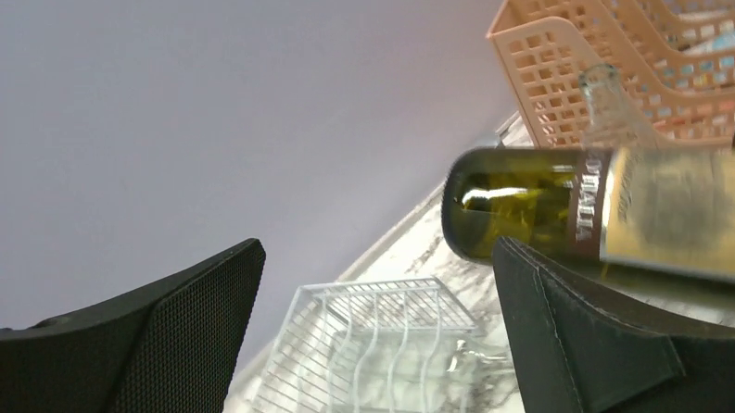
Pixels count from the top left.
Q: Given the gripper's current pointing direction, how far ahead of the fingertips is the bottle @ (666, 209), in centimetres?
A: 1.8
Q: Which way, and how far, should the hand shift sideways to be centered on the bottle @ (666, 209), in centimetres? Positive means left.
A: -11.9
